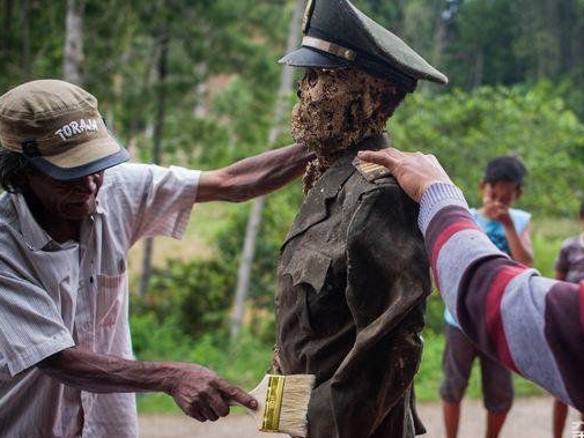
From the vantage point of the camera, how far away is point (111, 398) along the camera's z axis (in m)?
2.56

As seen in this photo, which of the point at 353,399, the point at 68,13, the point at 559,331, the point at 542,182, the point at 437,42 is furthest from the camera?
the point at 437,42

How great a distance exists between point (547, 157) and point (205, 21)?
5.44 m

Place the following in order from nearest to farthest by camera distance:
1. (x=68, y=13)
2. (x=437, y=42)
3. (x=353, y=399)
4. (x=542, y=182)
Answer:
(x=353, y=399), (x=68, y=13), (x=542, y=182), (x=437, y=42)

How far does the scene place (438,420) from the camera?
20.2 ft

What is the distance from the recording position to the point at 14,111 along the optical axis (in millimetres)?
2229

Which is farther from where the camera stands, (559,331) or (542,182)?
(542,182)

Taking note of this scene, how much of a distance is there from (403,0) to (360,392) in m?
20.0

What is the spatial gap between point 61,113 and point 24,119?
11cm

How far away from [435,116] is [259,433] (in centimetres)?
498

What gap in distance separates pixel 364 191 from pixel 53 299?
108 cm

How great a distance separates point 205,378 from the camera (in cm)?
213

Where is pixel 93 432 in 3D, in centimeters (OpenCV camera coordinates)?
(-70, 76, 253)

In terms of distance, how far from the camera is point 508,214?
433 cm

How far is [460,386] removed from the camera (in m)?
4.53

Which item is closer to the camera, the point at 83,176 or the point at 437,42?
the point at 83,176

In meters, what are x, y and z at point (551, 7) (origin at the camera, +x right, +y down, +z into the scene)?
(10.34, -8.45, 27.93)

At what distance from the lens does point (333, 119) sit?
2.29m

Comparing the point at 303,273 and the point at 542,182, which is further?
the point at 542,182

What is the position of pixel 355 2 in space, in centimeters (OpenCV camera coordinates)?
(129, -437, 1427)

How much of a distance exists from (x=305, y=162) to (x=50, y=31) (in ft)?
22.3

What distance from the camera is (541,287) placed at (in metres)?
1.47

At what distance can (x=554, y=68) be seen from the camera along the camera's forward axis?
27185 mm
